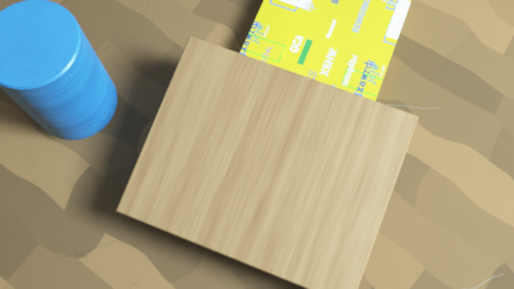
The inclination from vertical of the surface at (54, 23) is 90°.
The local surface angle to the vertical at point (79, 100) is 0°.
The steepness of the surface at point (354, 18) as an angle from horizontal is 0°.
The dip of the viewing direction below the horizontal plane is 71°.
